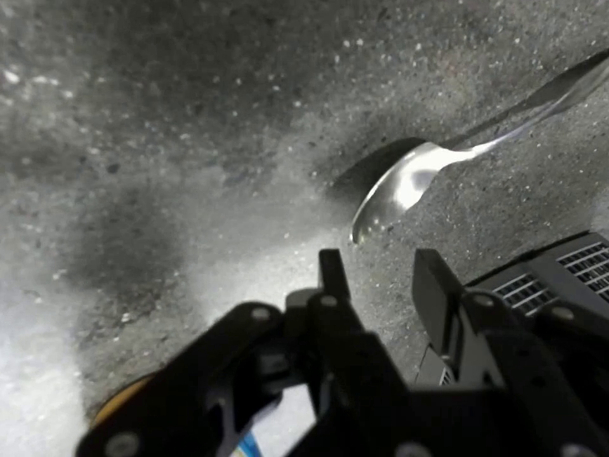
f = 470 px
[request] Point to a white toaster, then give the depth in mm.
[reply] The camera can't see the white toaster from here.
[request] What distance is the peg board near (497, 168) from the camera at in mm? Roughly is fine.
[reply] No peg board in view, so I can't say.
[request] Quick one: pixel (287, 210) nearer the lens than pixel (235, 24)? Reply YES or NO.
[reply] NO
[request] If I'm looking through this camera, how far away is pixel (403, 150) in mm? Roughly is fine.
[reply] Its depth is about 206 millimetres.
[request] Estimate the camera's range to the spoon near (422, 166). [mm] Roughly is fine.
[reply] Estimated at 215 millimetres.
